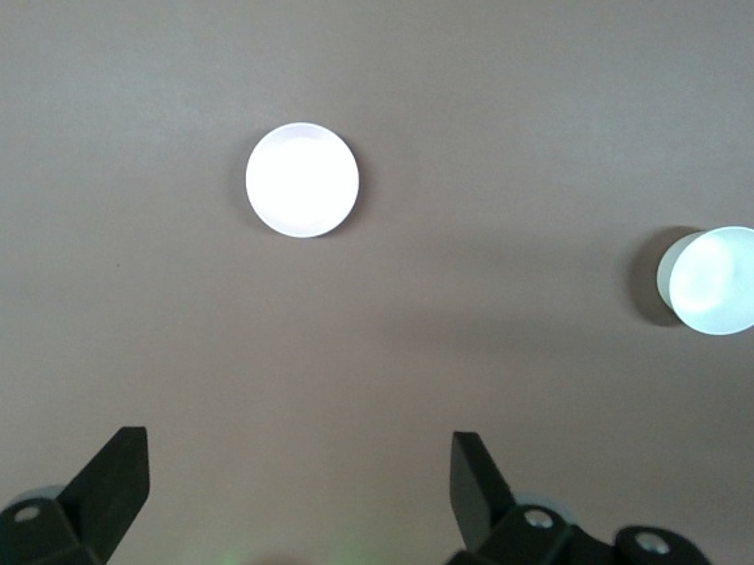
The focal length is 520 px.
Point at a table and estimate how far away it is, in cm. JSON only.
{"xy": [61, 141], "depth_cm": 58.8}
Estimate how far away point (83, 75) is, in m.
0.573
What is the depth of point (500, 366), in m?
0.616
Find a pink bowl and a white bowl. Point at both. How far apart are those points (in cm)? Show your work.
Pink bowl: at (302, 180), depth ≈ 58.6 cm
White bowl: at (708, 279), depth ≈ 56.3 cm
Difference in the image plane ≈ 46.2 cm
Depth difference = 58.6 − 56.3 = 2.3 cm
Total distance = √(difference in the image plane² + depth difference²) = √(46.2² + 2.3²) = 46.3 cm
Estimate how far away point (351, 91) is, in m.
0.568
